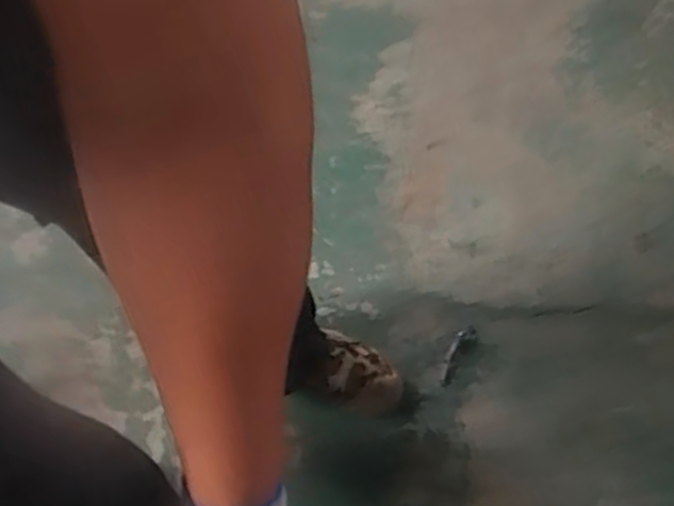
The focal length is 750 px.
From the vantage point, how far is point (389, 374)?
1.095 meters

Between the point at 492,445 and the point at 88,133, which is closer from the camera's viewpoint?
the point at 88,133

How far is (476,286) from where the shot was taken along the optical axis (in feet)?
3.843

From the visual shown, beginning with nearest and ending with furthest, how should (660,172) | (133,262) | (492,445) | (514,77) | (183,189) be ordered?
(183,189) → (133,262) → (492,445) → (660,172) → (514,77)

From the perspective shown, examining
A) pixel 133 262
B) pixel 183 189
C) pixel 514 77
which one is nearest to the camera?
pixel 183 189

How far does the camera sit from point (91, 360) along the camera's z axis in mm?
1260

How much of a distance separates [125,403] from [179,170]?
96.1cm

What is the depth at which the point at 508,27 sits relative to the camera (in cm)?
145.9

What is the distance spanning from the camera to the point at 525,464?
1.012 meters

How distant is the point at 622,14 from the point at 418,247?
2.023ft

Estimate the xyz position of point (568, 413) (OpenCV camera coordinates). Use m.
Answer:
(0.335, 0.232, 1.035)

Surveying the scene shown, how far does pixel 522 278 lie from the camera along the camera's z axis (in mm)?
1165

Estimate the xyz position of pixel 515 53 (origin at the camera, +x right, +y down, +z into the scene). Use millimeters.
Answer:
(338, -366, 1420)

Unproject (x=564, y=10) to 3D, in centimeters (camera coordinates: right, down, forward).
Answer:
(43.0, -44.9, 142.1)

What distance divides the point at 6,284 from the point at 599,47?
1.112 m

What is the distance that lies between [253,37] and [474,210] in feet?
3.229

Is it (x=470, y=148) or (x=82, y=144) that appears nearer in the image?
(x=82, y=144)

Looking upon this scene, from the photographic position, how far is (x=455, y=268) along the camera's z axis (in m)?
1.205

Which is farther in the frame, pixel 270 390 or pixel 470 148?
pixel 470 148

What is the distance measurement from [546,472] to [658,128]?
64.8cm

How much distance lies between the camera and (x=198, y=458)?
398 mm

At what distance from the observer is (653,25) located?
4.559 feet

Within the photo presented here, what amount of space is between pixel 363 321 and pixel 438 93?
0.499 m
